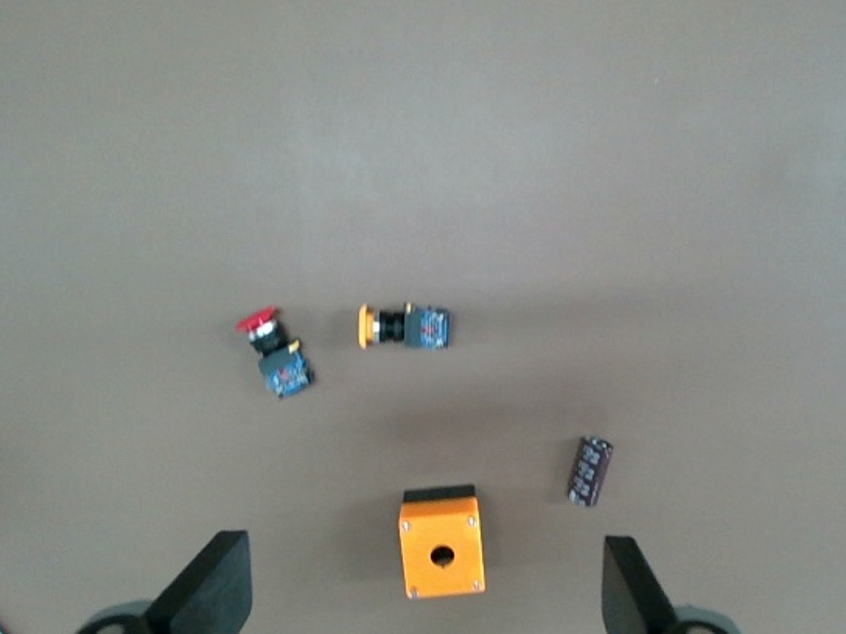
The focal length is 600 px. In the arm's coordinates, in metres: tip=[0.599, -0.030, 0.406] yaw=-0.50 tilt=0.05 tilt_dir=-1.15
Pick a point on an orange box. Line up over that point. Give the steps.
Orange box: pixel (439, 516)
Where the gripper would land: (440, 338)
Gap right in the image ≈ -0.004 m
Gap up in the image ≈ -0.156 m
Image right, in the arm's axes = (cos(yaw), sin(yaw)) = (cos(-0.50), sin(-0.50)) = (0.878, -0.479)
Image up, in the arm's axes = (-sin(yaw), cos(yaw)) = (0.479, 0.878)
Move = gap right × image right + gap up × image up = -0.004 × (0.878, -0.479) + (-0.156) × (0.479, 0.878) = (-0.078, -0.135) m
Target = tip + move = (0.599, -0.030) + (-0.078, -0.135) = (0.521, -0.165) m
Distance to move = √((-0.078)² + (-0.135)²) = 0.156 m
Lined up before the move (within 0.02 m)? 0.156 ≥ 0.02, so no
